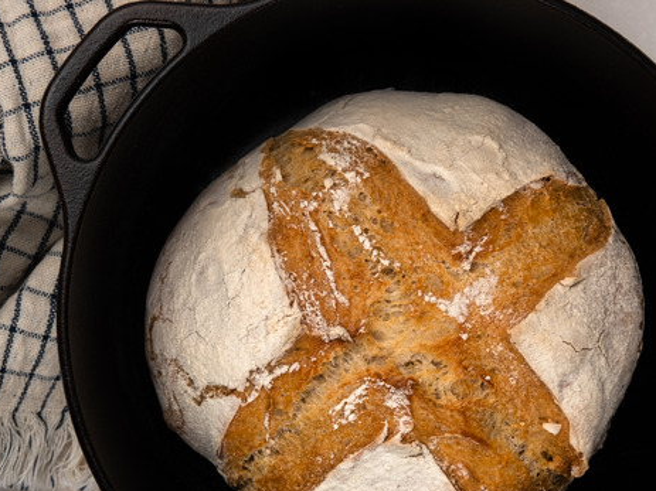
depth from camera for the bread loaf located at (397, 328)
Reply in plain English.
I'd say 59.4 cm.
